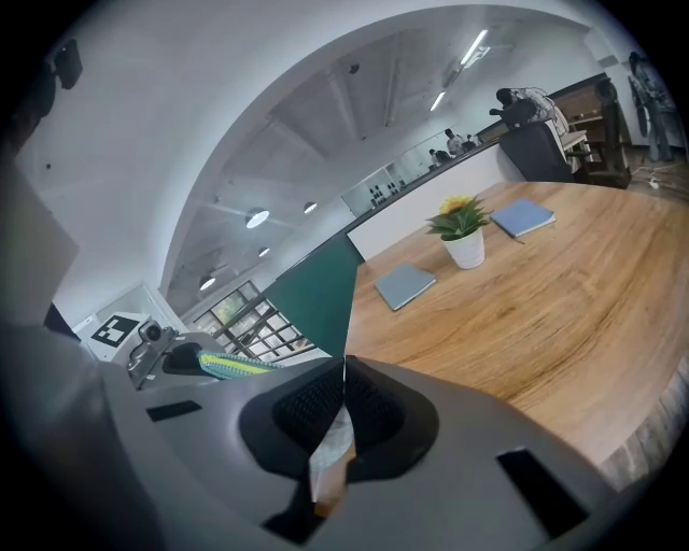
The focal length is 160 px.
Query: Camera-wise, the surface at (445, 145) or the striped pouch @ (231, 366), which is closer?
Result: The striped pouch @ (231, 366)
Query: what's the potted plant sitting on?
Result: on the wooden table
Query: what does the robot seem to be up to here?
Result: it seems to be working at a wooden table, maybe about to handle or tidy the things on it.
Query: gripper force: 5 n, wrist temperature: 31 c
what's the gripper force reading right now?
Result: the gripper force is 5 n.
Query: Which of the surface at (370, 308) and the surface at (489, 296) is the camera farther from?
Result: The surface at (370, 308)
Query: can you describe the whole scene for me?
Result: a gripper with dark fingertips is in front of a wooden table that has two notebooks and a yellow flower in a white pot on it. behind it is a bright indoor room with a big white arch, ceiling lights and a few people in the background. off to the left there's a black and white square marker and something with yellow and teal stripes.
